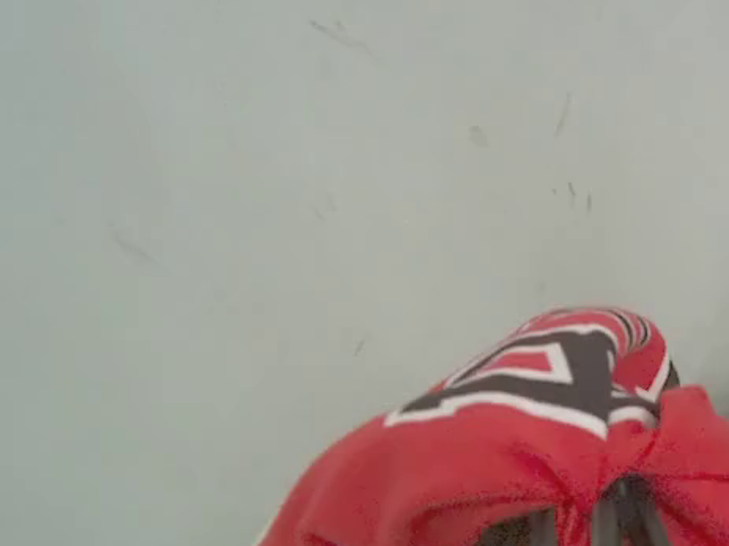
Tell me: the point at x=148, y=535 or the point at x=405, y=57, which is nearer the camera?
point at x=405, y=57

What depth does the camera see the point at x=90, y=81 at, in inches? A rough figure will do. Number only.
15

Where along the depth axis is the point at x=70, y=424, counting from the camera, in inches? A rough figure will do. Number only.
19

